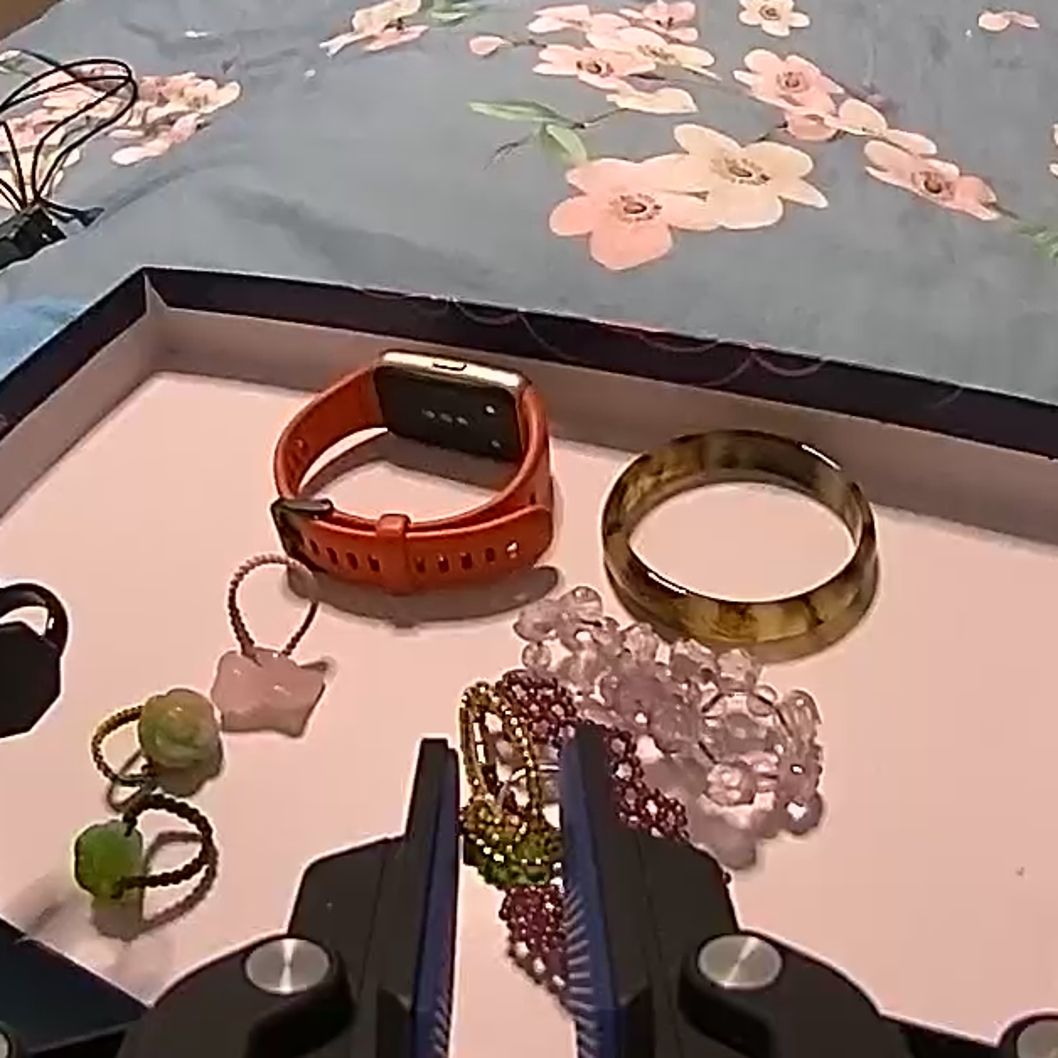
Of the orange watch at pixel (415,395) and the shallow white tray at pixel (1023,760), the camera is farther from the orange watch.
The breadth of the orange watch at pixel (415,395) is about 6.7 centimeters.
The pink charm at pixel (265,691) and the shallow white tray at pixel (1023,760) are 15.3 centimeters apart.
